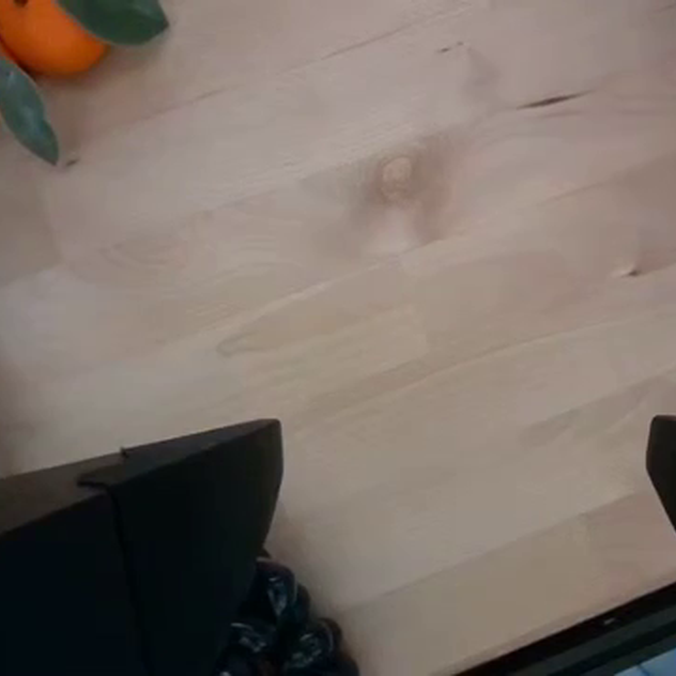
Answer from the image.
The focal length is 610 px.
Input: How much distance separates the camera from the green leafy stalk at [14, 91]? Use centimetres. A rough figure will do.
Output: 22 centimetres
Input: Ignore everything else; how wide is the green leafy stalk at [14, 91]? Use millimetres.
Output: 16 millimetres
